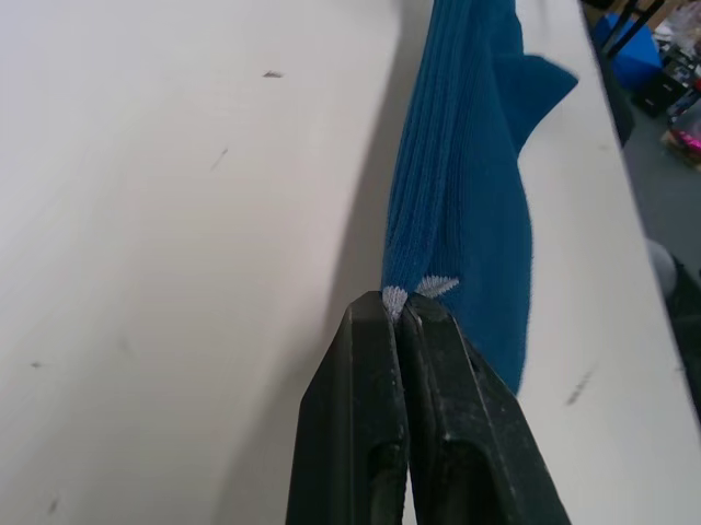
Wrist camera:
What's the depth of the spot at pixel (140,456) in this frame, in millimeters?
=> That's 91 millimetres.
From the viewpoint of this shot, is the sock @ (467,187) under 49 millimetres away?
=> No
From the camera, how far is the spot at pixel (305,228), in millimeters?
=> It's about 129 millimetres away.
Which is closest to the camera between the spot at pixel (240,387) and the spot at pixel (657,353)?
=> The spot at pixel (240,387) is closer to the camera.
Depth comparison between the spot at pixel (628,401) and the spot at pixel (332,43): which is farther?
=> Farther: the spot at pixel (332,43)
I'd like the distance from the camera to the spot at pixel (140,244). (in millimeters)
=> Roughly 115 millimetres from the viewpoint.
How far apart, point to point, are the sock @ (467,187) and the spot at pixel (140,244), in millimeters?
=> Approximately 89 millimetres.
